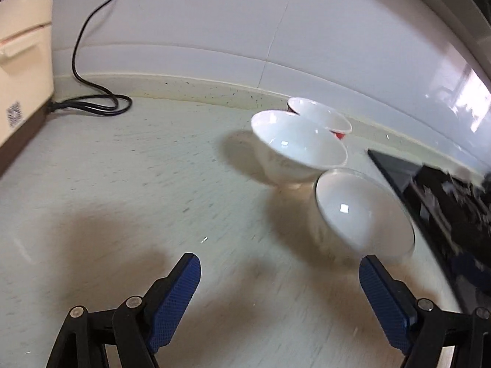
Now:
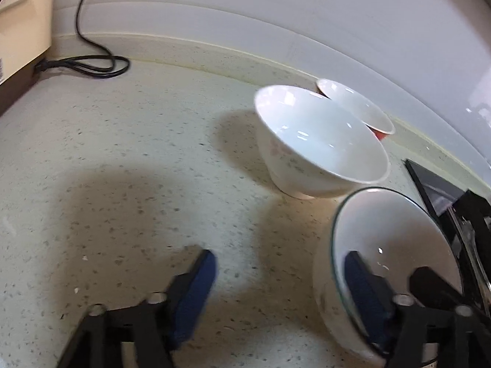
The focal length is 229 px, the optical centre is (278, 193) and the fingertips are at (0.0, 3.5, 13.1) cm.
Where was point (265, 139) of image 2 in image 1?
[262, 150]
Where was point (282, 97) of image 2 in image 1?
[268, 118]
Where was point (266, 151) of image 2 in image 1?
[264, 158]
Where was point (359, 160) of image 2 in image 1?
[326, 154]
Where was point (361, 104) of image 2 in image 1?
[323, 112]
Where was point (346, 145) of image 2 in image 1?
[316, 145]
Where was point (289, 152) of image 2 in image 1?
[280, 156]
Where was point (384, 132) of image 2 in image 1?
[343, 132]
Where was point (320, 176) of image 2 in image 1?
[301, 169]
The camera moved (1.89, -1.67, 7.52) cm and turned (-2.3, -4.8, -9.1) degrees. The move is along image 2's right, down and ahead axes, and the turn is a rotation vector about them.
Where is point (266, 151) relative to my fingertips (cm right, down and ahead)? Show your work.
In image 1: (264, 158)
Lens distortion: small
With the camera's turn undone = (264, 158) rotated by (2.3, 4.8, 9.1) degrees = (290, 148)
Parallax in x = 290 - 266 = 24 px
Pixels from centre = 290 - 278 = 12 px
Depth = (focal length * move right - pixels from centre * move ahead) / parallax = (229 * 1.89 - 12 * 7.52) / 24 = (432.81 - 90.24) / 24 = 342.57 / 24 = 14.3 cm
Right of the camera = (x - centre x) * depth / focal length = (266 - 278) * 14.3 / 229 = -0.7 cm
Down from the camera = (y - centre y) * depth / focal length = (151 - 193) * 14.3 / 229 = -2.6 cm
Offset = (right, down, depth) - fingertips = (-0.7, -2.6, 14.3) - (0.0, 3.5, 13.1) = (-0.7, -6.1, 1.2) cm
If I closed now, would that point be between the fingertips? no
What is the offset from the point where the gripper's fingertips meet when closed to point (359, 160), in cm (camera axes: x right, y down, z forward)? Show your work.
In image 1: (326, 154)
Lens distortion: small
With the camera's turn undone = (326, 154) rotated by (2.3, 4.8, 9.1) degrees = (353, 153)
Parallax in y = 153 - 160 = -7 px, too small to triangulate
Depth ~ 18.7 cm
Right of the camera ~ 6.9 cm
Down from the camera ~ -2.9 cm
Offset = (right, down, depth) - fingertips = (6.9, -2.9, 18.7) - (0.0, 3.5, 13.1) = (6.9, -6.4, 5.6) cm
If I closed now, would that point be between the fingertips? no
